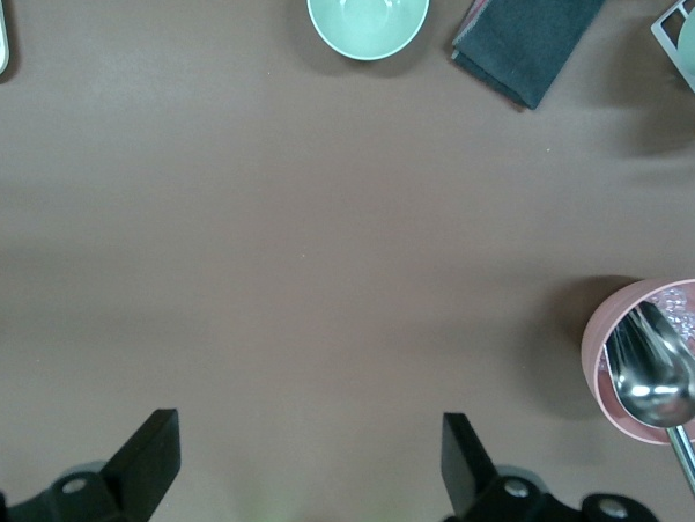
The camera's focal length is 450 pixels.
distance camera to the spot at pixel (450, 472) - 5.3 in
the spot at pixel (104, 130) or the spot at pixel (193, 454) farther away - the spot at pixel (193, 454)
the spot at pixel (498, 73) camera range - 18.7 in
the spot at pixel (519, 130) range from camera - 20.0 in
